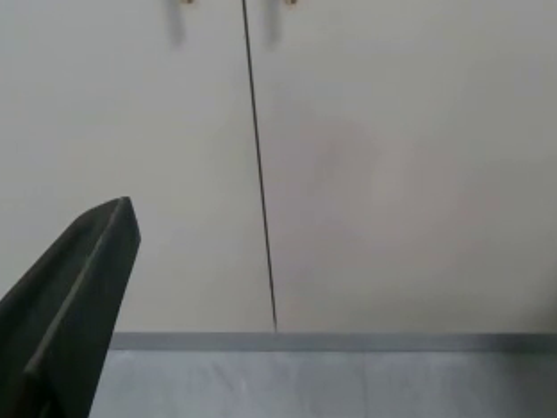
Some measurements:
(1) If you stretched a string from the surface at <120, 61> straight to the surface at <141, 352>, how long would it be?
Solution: 549 millimeters
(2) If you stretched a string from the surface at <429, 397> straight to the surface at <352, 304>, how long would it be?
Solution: 218 millimeters
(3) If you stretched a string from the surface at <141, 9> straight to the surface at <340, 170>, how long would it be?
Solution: 244 millimeters
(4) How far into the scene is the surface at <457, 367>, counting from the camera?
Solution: 882 millimeters
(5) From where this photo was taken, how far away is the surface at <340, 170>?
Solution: 612 millimeters
